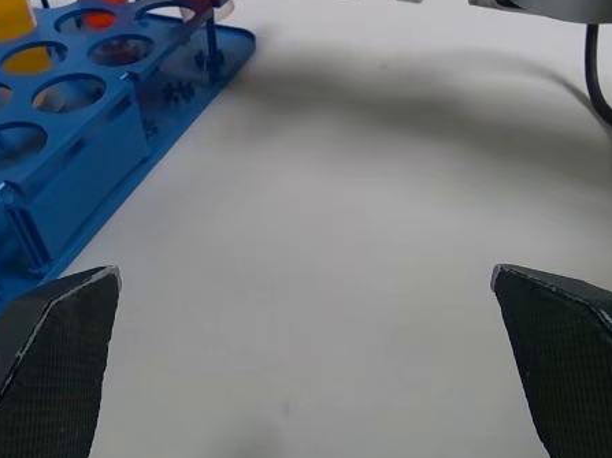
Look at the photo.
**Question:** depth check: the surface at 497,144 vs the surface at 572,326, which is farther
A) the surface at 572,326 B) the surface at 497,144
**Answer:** B

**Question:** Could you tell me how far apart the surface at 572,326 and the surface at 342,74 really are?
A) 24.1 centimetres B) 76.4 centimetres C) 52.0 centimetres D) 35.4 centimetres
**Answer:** A

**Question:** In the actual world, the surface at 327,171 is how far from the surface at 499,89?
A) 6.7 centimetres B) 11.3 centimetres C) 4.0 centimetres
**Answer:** B

